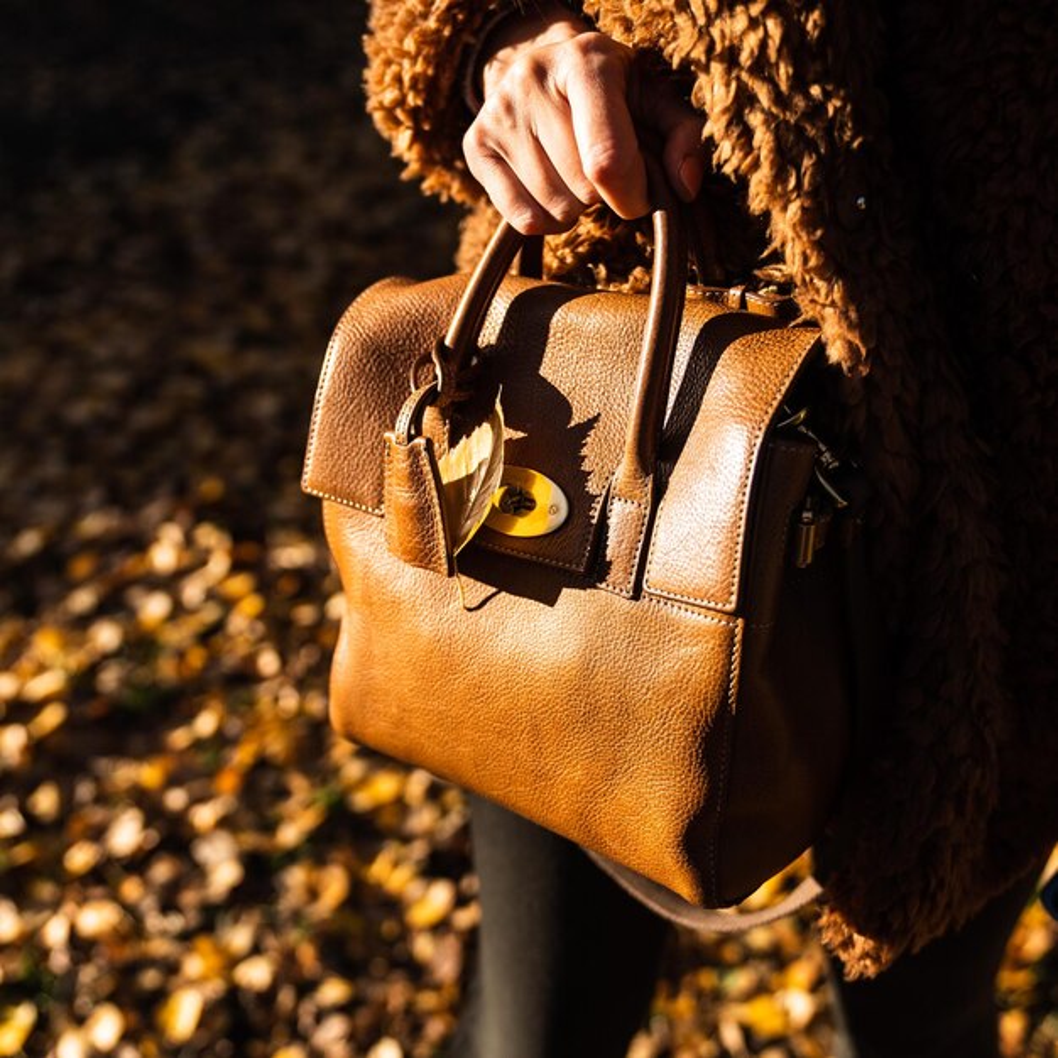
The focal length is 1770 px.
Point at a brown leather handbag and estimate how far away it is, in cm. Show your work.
Pixel: (607, 565)
Endpoints: (450, 281), (754, 884)
Apparent size = √((754 − 450)² + (884 − 281)²) = 675 px
Real size ≈ 27.4 cm
Distance from the camera = focal length × real size ÷ apparent size = 1770 × 27.4 ÷ 675 = 71.8 cm
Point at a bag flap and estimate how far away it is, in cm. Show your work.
Pixel: (536, 381)
Endpoints: (316, 404), (773, 327)
Apparent size = √((773 − 316)² + (404 − 327)²) = 463 px
Real size ≈ 19.3 cm
Distance from the camera = focal length × real size ÷ apparent size = 1770 × 19.3 ÷ 463 = 73.8 cm
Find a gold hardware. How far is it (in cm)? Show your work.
Pixel: (526, 504)
Endpoints: (492, 506), (568, 502)
Apparent size = √((568 − 492)² + (506 − 502)²) = 76 px
Real size ≈ 3.1 cm
Distance from the camera = focal length × real size ÷ apparent size = 1770 × 3.1 ÷ 76 = 72.2 cm
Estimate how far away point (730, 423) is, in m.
0.67
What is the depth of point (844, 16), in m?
0.65
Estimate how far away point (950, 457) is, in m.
0.68
